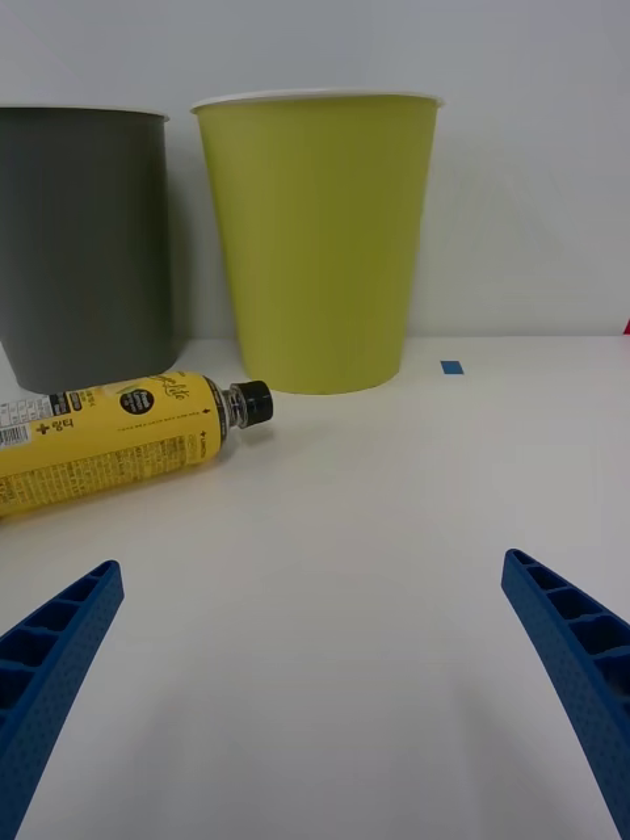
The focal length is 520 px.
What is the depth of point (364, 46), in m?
0.484
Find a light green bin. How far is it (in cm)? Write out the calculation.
Location: (320, 223)
Edges: (316, 91), (316, 393)
Span in the image = 393 - 91 = 302 px
Physical span ≈ 23.2 cm
Depth = focal length · physical span / span in the image = 520 · 23.2 / 302 = 39.9 cm
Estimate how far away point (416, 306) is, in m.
0.607
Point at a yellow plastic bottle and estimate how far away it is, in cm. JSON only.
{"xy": [68, 444], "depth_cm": 29.2}
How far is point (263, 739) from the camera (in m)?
0.185
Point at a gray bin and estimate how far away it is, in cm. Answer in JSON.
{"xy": [84, 219], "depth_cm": 41.6}
